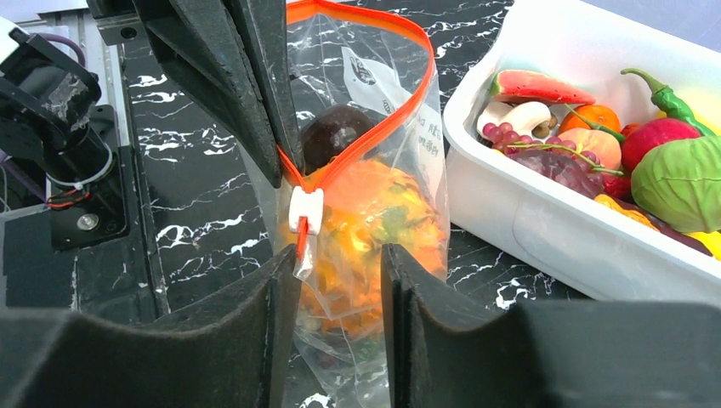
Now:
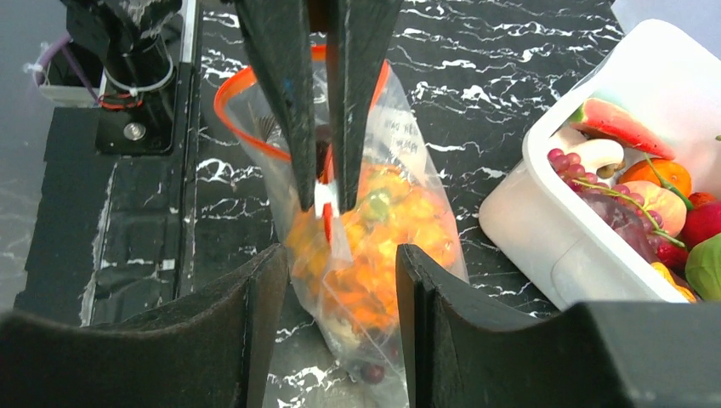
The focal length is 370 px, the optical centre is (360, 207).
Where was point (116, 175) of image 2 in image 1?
[79, 268]
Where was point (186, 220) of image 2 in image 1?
[158, 291]
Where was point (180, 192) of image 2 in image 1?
[146, 266]
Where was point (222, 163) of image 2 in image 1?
[180, 227]
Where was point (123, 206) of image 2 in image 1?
[92, 295]
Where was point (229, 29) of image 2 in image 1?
[159, 105]
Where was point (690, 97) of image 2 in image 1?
[587, 45]
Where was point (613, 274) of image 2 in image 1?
[560, 216]
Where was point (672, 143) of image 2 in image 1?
[588, 88]
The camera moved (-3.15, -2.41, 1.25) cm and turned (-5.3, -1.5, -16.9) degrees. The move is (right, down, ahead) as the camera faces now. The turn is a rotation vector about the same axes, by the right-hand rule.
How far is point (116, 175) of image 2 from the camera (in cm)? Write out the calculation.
Same point in image 1: (79, 268)
Lens distortion: small
With the camera's turn undone = (79, 268) rotated by (5.3, 1.5, 16.9) degrees = (94, 152)
Disparity in y = 152 − 175 = -23 px
Pixels from centre = 152 − 207 = -55 px
Depth = (focal length × move down − pixels from centre × move ahead) / disparity = (370 × (-2.41) − (-55) × 1.25) / (-23) = (-891.7 − (-68.75)) / (-23) = -822.95 / (-23) = 35.8 cm
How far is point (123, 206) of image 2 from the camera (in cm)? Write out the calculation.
Same point in image 1: (92, 295)
Lens distortion: small
With the camera's turn undone = (92, 295) rotated by (5.3, 1.5, 16.9) degrees = (100, 181)
Disparity in y = 181 − 206 = -25 px
Pixels from centre = 181 − 207 = -26 px
Depth = (focal length × move down − pixels from centre × move ahead) / disparity = (370 × (-2.41) − (-26) × 1.25) / (-25) = (-891.7 − (-32.5)) / (-25) = -859.2 / (-25) = 34.4 cm
